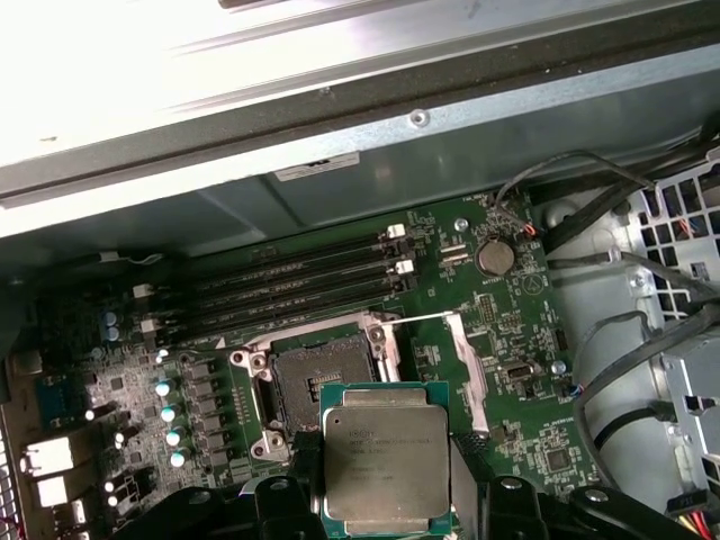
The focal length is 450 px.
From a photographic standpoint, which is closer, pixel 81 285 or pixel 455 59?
pixel 455 59

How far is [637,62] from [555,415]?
0.668 ft

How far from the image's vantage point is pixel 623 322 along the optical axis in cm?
27.0

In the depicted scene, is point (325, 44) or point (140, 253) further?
point (325, 44)

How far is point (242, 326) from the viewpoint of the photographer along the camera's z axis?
0.863 feet

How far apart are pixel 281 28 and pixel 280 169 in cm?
21.5

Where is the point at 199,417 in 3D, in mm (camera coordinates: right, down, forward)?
(-94, 83, 260)

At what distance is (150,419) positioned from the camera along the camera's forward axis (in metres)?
0.262

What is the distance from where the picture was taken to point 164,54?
0.940 feet

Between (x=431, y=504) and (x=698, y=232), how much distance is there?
193 millimetres

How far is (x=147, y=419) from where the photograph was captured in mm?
263

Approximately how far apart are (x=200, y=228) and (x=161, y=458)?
0.484 ft

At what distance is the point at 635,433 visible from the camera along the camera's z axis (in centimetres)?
26.4

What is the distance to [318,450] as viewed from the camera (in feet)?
0.465

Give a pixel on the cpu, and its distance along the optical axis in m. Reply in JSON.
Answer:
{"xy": [385, 459], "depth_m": 0.148}

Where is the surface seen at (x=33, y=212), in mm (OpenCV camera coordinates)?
(-86, -17, 116)

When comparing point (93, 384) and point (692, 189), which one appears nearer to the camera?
point (692, 189)

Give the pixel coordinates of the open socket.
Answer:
(317, 384)

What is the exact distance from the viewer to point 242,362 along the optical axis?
0.261 metres
